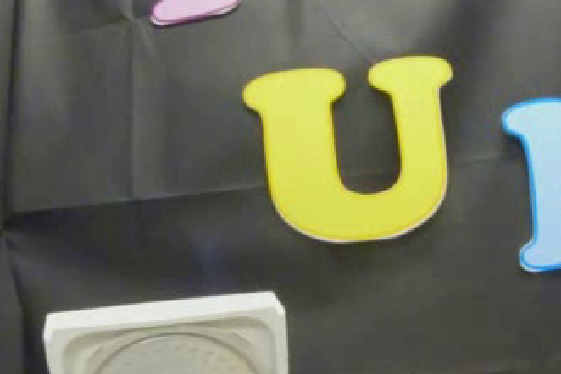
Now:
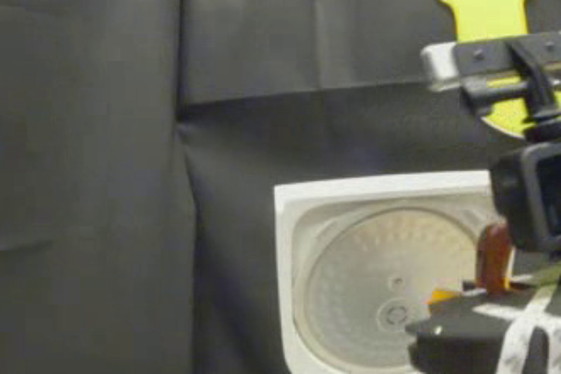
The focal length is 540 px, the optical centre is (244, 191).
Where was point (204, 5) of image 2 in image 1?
[30, 112]
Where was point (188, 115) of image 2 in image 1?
[13, 223]
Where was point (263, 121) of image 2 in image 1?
[81, 229]
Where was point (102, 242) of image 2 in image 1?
out of view
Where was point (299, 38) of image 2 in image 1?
[115, 147]
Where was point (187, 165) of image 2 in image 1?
[12, 271]
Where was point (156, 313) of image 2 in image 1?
out of view
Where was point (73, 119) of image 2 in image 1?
out of view
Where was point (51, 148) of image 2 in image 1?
out of view
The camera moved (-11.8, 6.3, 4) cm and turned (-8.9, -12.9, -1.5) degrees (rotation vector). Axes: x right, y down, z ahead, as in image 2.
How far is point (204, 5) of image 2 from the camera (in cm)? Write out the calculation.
In image 1: (30, 112)
Lens distortion: too large to triangulate
Depth by eye: about 105.5 cm
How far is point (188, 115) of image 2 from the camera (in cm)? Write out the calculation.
In image 1: (13, 223)
Lens distortion: too large to triangulate
Depth by eye: about 105.8 cm
